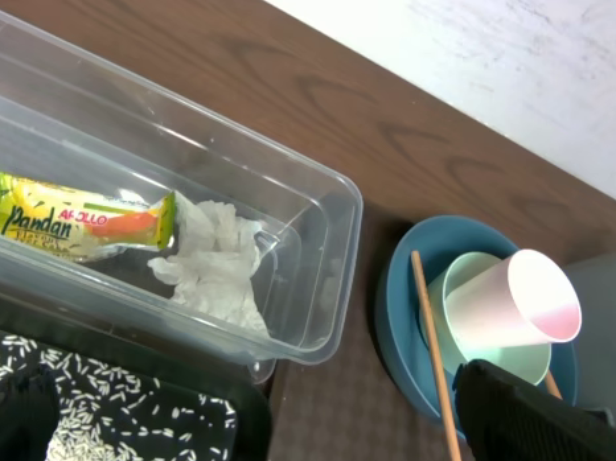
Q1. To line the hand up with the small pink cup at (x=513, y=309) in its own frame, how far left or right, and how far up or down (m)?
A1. 0.196 meters right / 0.121 meters down

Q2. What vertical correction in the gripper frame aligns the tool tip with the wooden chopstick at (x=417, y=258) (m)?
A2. 0.125 meters down

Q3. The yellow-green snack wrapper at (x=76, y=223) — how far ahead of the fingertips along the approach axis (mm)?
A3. Roughly 211 millimeters

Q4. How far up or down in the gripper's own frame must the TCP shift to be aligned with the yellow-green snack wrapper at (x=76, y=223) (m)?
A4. 0.058 meters down

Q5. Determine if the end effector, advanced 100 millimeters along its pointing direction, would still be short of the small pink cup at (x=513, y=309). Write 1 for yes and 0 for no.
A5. 1

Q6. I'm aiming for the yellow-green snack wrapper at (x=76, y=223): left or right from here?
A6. Left

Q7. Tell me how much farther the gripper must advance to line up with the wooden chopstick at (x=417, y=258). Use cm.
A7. Roughly 27.9 centimeters

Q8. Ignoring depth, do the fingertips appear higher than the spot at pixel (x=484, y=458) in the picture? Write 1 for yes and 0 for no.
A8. 1

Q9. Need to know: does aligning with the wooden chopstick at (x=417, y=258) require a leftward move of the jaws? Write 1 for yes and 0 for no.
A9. 0

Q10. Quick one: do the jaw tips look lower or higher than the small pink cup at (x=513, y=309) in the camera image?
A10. Lower

